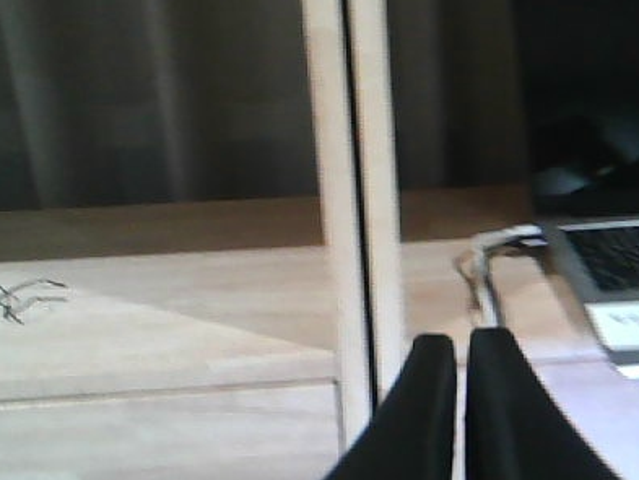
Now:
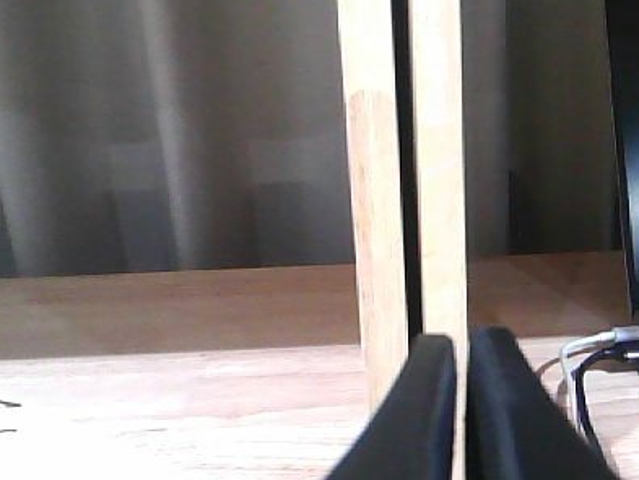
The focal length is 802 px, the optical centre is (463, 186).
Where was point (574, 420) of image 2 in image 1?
[480, 283]
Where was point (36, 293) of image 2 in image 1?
[59, 220]
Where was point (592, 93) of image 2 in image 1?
[510, 58]
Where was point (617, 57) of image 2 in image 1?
[520, 25]
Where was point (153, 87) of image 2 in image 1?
[151, 53]
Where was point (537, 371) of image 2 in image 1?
[459, 258]
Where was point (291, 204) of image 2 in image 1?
[266, 151]
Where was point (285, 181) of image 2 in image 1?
[261, 132]
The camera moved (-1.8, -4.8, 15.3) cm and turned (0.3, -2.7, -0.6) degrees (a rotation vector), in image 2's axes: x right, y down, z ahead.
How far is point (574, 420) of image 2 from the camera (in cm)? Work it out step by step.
In image 1: (480, 283)
Lens distortion: small
Corrected for the turn = (480, 283) rotated by (-0.3, 2.7, 0.6) degrees = (517, 288)
Parallax in y = 288 - 420 = -132 px
Pixels from centre = 288 - 186 = 102 px
Depth = (focal length * move down - pixels from centre * move ahead) / parallax = (802 * (-4.8) - 102 * 15.3) / (-132) = (-3849.6 - 1560.6) / (-132) = -5410.2 / (-132) = 41.0 cm
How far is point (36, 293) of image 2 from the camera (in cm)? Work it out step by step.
In image 1: (59, 220)
Lens distortion: small
Corrected for the turn = (59, 220) rotated by (-0.3, 2.7, 0.6) degrees = (105, 219)
Parallax in y = 219 - 293 = -74 px
Pixels from centre = 219 - 186 = 33 px
Depth = (focal length * move down - pixels from centre * move ahead) / parallax = (802 * (-4.8) - 33 * 15.3) / (-74) = (-3849.6 - 504.9) / (-74) = -4354.5 / (-74) = 58.8 cm
